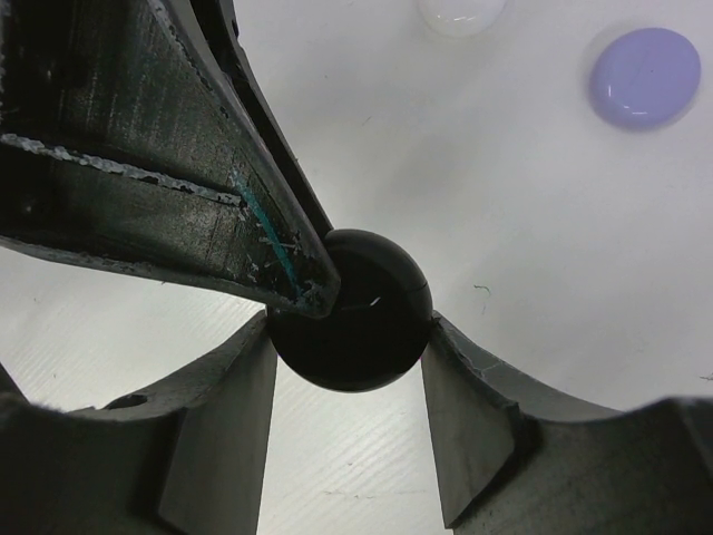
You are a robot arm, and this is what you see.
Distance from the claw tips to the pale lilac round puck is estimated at 19 cm.
